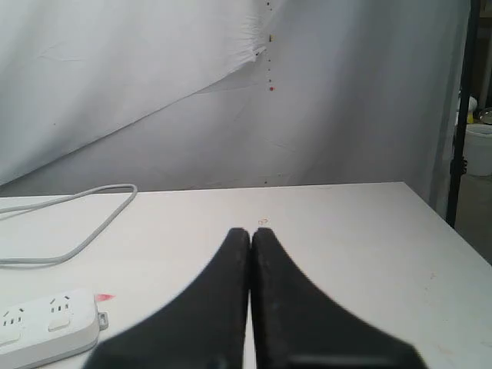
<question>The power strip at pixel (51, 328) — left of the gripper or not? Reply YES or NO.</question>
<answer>YES</answer>
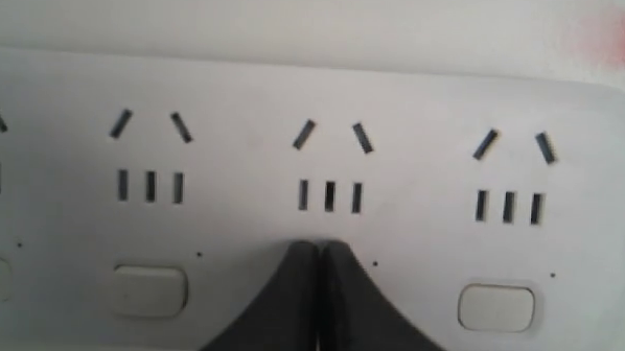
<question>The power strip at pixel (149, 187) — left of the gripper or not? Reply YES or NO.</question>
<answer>YES</answer>
